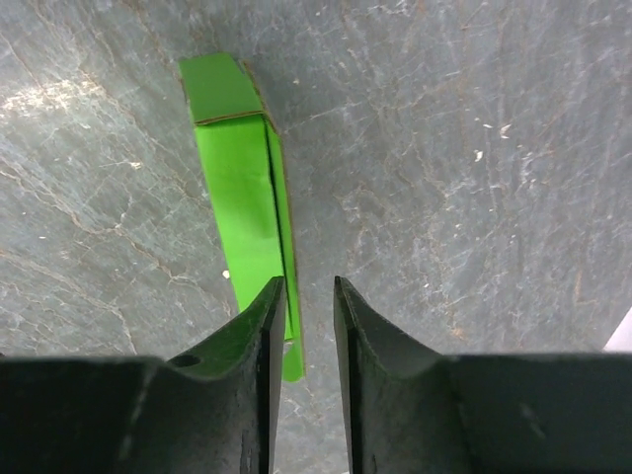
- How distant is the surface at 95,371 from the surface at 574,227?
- I'd say 461 millimetres.
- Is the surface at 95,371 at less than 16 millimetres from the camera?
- No
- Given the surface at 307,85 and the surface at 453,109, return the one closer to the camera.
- The surface at 307,85.
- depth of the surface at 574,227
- The depth is 393 millimetres.
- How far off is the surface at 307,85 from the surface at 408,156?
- They're about 91 millimetres apart.
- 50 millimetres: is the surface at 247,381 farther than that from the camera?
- Yes
